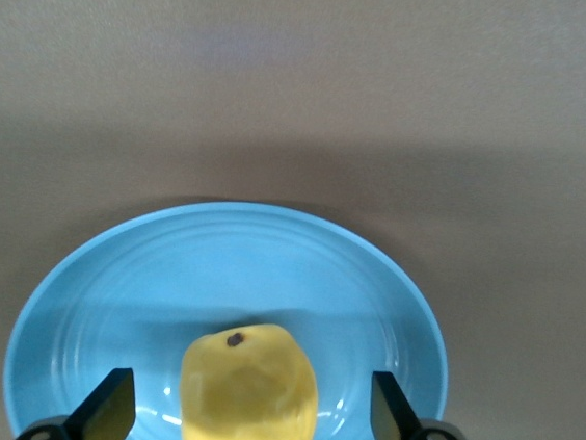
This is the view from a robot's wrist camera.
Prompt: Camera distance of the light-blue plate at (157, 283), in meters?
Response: About 0.181 meters.

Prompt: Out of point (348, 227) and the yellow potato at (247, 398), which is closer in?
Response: The yellow potato at (247, 398).

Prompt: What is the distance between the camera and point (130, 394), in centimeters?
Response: About 14.3 centimeters.

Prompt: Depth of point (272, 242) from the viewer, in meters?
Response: About 0.178 meters.

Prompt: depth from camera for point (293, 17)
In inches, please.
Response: About 6.2 inches.

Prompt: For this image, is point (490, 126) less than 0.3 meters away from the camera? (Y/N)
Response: Y.

